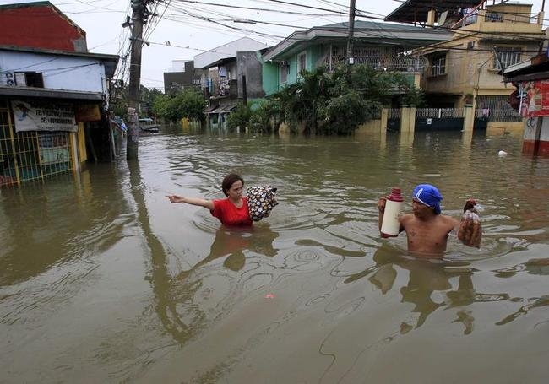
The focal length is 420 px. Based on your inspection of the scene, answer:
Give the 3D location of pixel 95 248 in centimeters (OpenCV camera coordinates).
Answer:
(-222, 70, 518)

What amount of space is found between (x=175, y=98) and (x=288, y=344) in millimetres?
62441

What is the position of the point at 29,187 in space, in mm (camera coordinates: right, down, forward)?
(-5751, -99, 9773)

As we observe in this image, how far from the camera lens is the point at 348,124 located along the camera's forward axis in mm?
24688

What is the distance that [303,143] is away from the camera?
20797 millimetres

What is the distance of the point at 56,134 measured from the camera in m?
11.9

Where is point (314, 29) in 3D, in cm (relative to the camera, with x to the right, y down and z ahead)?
(261, -1059, 2708)

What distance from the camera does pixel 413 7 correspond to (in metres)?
33.8

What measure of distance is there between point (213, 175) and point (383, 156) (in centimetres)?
621

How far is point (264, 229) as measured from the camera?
5875mm

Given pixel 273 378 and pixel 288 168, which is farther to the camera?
pixel 288 168

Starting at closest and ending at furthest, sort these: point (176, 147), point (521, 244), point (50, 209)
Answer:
1. point (521, 244)
2. point (50, 209)
3. point (176, 147)

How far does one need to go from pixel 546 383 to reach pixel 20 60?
59.0 feet

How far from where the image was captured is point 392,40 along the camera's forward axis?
29.5 meters

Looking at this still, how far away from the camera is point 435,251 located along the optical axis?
4.34m

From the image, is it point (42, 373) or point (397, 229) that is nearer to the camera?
point (42, 373)

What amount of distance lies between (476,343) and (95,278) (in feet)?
11.3

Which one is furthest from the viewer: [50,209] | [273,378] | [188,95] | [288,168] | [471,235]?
[188,95]

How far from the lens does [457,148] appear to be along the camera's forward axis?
16859mm

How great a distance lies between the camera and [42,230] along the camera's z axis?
6.05 m

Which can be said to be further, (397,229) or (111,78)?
(111,78)

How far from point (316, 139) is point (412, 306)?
64.8 feet

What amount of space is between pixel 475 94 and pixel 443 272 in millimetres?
29095
